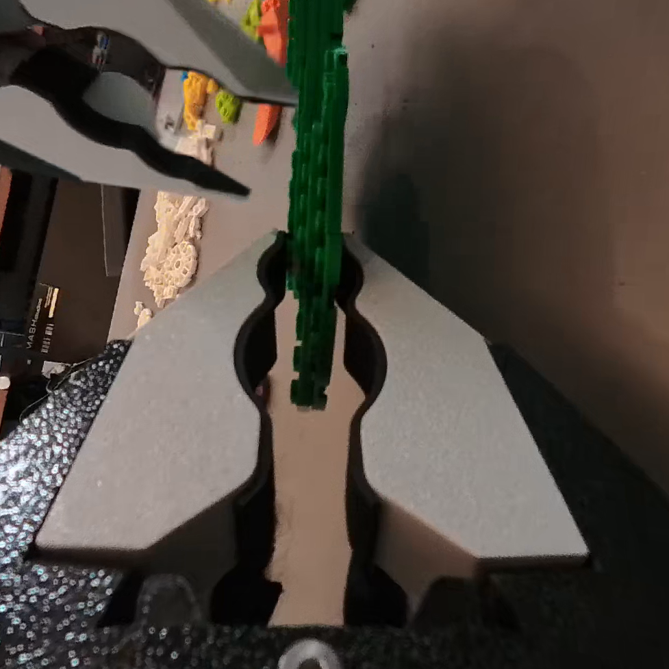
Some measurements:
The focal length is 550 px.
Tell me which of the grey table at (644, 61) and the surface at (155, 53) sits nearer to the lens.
the grey table at (644, 61)
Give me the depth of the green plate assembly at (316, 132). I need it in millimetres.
about 122 millimetres
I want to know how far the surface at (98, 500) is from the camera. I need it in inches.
about 2.7 inches
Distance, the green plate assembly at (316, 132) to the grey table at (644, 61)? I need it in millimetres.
about 66 millimetres
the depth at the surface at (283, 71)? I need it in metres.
about 0.182 metres
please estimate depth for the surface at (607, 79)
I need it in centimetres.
about 11.0 centimetres
